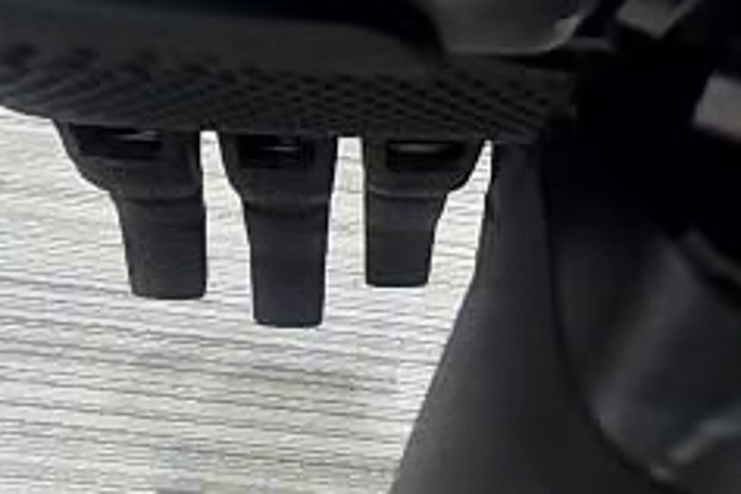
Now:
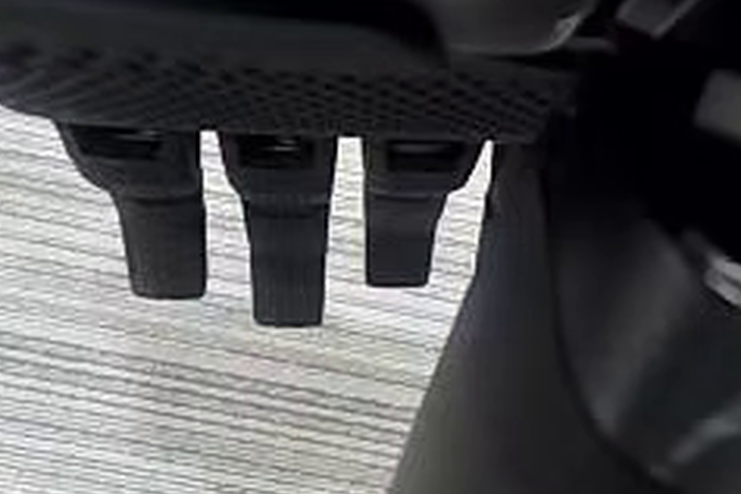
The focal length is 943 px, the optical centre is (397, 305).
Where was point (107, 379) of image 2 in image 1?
out of view
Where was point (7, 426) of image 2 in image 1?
out of view
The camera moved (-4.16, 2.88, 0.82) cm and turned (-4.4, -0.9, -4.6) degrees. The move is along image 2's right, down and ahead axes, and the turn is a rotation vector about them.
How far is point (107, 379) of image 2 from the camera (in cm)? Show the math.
In image 1: out of view, so can't triangulate
Depth ≈ 57.3 cm
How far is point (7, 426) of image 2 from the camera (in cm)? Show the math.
In image 1: out of view, so can't triangulate
Depth ≈ 55.7 cm
